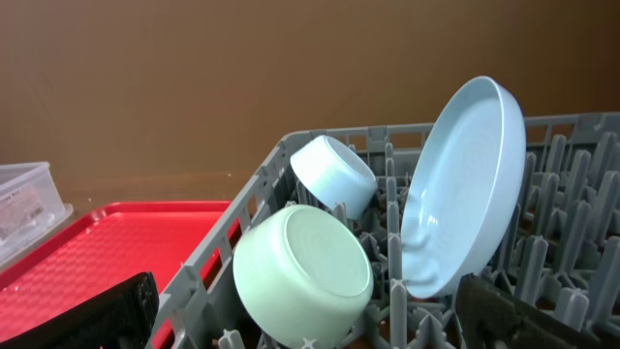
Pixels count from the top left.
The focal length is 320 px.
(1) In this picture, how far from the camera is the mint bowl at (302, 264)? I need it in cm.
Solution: approx. 22.0 cm
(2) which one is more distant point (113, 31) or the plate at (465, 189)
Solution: point (113, 31)
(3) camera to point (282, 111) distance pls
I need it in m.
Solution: approx. 0.604 m
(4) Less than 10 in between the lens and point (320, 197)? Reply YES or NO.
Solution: NO
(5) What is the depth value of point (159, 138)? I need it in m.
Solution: approx. 0.666 m
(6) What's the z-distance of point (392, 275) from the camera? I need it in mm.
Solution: approx. 273 mm
